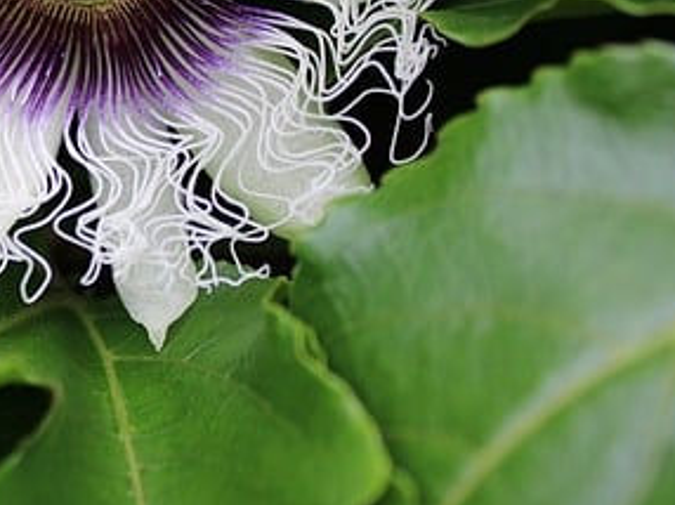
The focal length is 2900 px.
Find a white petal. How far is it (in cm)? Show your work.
Position in the image: (140, 225)
Endpoints: (114, 121), (161, 348)
Size in pixels = √((161 − 114)² + (348 − 121)²) = 232 px
Actual size ≈ 1.7 cm
Distance from the camera = focal length × actual size / size in pixels = 2900 × 1.7 / 232 = 21.2 cm
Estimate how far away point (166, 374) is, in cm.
21.2
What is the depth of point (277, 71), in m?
0.223
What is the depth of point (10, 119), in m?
0.225
